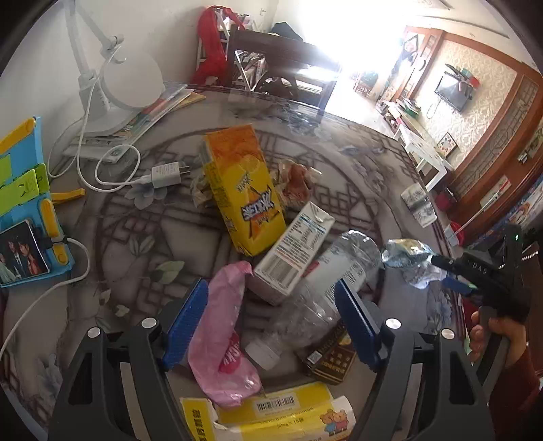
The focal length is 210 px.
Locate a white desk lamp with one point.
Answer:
[119, 81]

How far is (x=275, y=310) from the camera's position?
21.7 cm

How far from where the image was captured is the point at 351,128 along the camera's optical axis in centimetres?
53.0

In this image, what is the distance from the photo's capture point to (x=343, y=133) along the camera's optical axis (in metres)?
0.49

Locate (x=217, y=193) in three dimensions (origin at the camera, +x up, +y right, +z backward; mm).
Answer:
(36, -54, -204)

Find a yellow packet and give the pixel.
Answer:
(271, 410)

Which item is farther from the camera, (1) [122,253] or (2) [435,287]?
(2) [435,287]

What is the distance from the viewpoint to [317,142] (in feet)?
1.40

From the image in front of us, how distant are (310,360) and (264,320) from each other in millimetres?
66

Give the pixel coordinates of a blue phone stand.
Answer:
[27, 210]

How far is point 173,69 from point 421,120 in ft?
11.83

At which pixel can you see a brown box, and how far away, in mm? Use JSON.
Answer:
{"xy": [327, 356], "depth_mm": 186}

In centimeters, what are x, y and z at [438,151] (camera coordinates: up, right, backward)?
(103.2, 222.3, -197.7)

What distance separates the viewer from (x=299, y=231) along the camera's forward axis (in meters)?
0.21

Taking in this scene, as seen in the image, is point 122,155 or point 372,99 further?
point 372,99

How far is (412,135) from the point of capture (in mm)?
1749

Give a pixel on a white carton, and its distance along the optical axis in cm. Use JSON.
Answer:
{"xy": [293, 247], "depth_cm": 20.2}

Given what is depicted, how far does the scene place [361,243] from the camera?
0.21m

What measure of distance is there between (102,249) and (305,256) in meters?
0.25

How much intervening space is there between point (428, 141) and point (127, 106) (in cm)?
316.2

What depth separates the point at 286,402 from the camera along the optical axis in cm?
15.2

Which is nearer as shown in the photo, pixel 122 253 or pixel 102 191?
pixel 122 253

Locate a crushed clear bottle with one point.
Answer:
[325,288]
